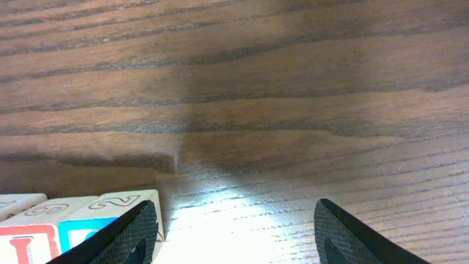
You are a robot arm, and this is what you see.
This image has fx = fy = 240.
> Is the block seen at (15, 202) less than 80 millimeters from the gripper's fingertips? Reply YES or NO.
NO
